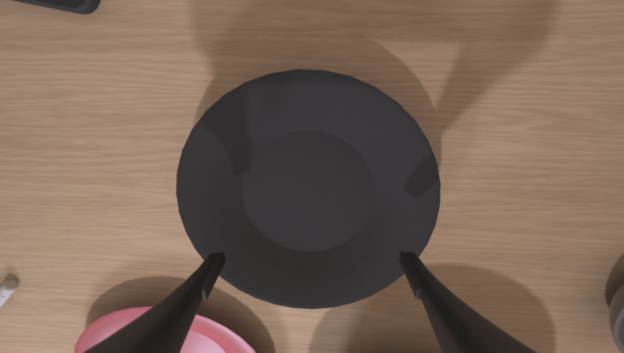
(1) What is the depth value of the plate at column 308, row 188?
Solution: approximately 17.1 cm
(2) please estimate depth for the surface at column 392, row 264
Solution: approximately 17.2 cm
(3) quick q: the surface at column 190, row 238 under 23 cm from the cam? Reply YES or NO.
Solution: YES
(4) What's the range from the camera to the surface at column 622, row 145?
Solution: approximately 16.0 cm
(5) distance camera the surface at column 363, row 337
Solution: approximately 21.9 cm
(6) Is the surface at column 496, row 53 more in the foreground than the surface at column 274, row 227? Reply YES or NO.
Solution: YES
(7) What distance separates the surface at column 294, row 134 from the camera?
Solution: approximately 16.0 cm
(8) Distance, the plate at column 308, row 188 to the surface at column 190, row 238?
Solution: approximately 7.6 cm
